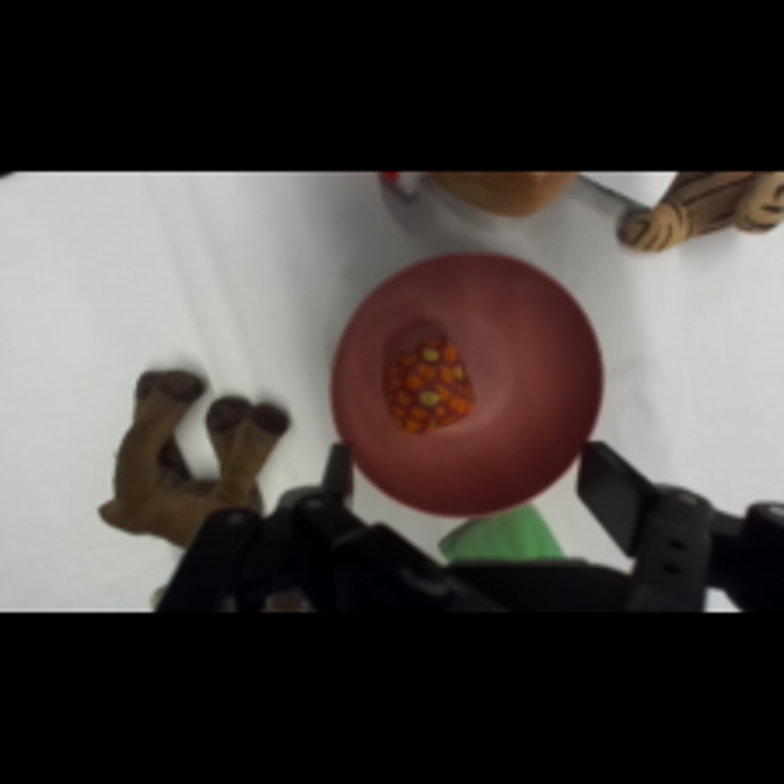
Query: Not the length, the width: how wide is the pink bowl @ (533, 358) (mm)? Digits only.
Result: 175
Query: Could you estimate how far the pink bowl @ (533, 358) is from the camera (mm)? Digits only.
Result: 314
